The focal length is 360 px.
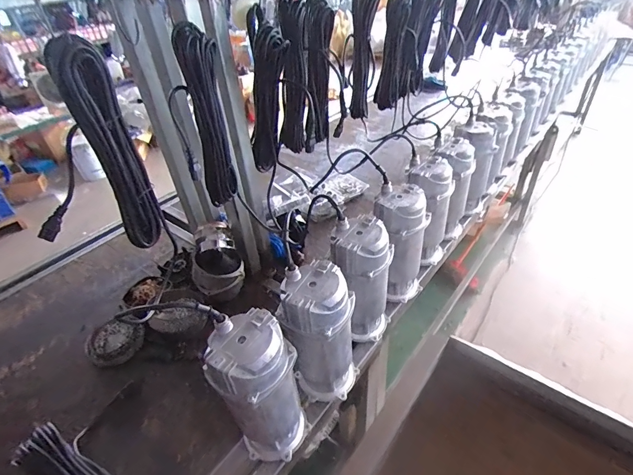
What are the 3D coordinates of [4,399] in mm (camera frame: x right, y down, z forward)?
(-758, 394, 878)

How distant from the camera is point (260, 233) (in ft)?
3.563

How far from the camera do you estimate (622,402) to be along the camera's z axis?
4.925 ft

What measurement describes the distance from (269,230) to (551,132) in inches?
76.67

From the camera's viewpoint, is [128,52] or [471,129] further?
[471,129]

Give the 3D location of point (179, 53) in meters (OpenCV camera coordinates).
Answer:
(-0.245, -0.330, 0.645)

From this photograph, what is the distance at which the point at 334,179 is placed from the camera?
150.6cm

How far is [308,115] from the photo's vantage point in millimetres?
985

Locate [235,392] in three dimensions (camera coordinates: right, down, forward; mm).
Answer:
(-121, 229, 535)

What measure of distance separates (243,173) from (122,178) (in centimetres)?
36.6

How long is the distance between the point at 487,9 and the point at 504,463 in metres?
1.868

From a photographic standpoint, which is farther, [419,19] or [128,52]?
[419,19]

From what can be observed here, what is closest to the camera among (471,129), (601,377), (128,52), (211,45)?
(211,45)

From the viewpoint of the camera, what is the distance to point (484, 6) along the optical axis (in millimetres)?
1696

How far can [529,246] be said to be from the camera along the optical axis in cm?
241.0

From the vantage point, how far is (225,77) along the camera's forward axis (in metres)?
0.791

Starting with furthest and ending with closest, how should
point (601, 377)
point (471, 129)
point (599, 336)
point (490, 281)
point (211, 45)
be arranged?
point (490, 281)
point (599, 336)
point (601, 377)
point (471, 129)
point (211, 45)

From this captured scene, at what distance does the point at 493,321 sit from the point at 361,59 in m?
1.468

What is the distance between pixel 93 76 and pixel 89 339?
0.678 m

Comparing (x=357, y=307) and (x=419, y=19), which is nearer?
(x=357, y=307)

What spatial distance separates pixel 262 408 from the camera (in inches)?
22.44

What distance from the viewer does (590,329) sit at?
182.0 cm

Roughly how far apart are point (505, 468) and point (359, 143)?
1.484m
